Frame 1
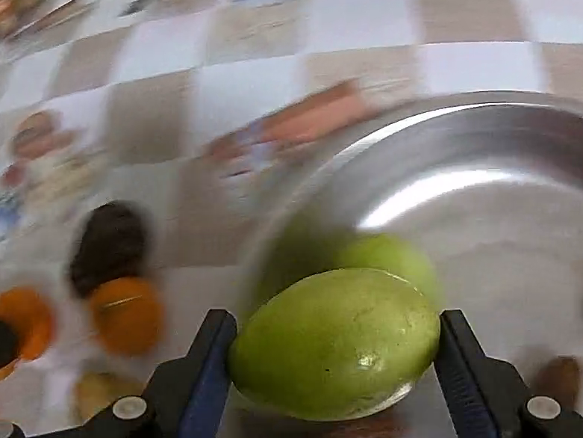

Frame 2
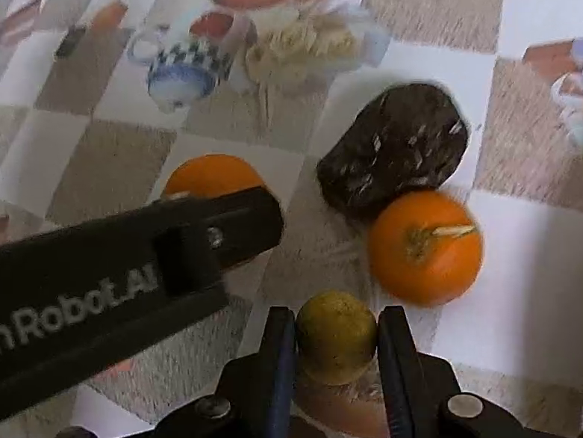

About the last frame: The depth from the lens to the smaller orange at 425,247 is 0.129 m.
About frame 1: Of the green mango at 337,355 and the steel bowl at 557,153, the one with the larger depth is the steel bowl.
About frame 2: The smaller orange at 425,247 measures 0.035 m across.
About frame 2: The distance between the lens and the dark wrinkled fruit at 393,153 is 0.148 m.
